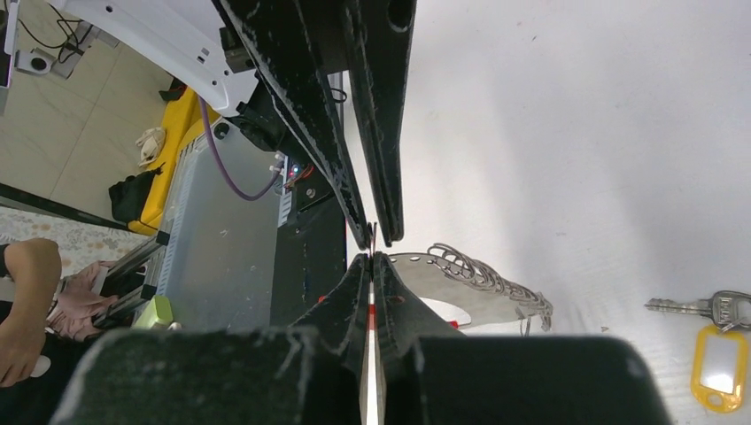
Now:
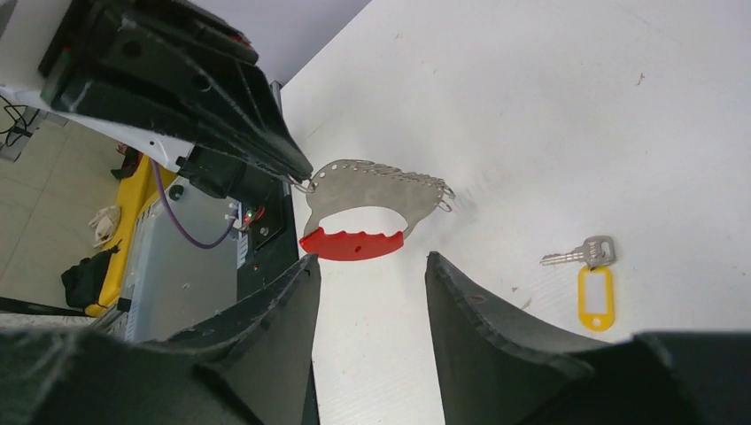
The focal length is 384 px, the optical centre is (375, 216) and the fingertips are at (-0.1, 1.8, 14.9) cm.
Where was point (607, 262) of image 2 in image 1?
[744, 328]
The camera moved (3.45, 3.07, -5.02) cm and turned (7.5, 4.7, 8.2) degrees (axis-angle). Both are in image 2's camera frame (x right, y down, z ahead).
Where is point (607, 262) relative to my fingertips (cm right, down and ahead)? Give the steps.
In image 1: (744, 328)
Lens distortion: small
Without the rotation = (744, 328) rotated by (-7.5, -4.7, -8.2) degrees = (715, 323)
Parallax in x = 715 − 607 = 108 px
Pixels from centre = 715 − 375 = 340 px
Depth = (focal length × move right − pixels from centre × move ahead) / parallax = (384 × 3.45 − 340 × (-5.02)) / 108 = (1324.8 − (-1706.8)) / 108 = 3031.6 / 108 = 28.1 cm
Right of the camera = (x − centre x) × depth / focal length = (607 − 375) × 28.1 / 384 = 17.0 cm
Down from the camera = (y − centre y) × depth / focal length = (262 − 216) × 28.1 / 384 = 3.4 cm
Offset = (right, down, depth) − fingertips = (17.0, 3.4, 28.1) − (-0.1, 1.8, 14.9) = (17.1, 1.6, 13.2) cm
Between the fingers? no
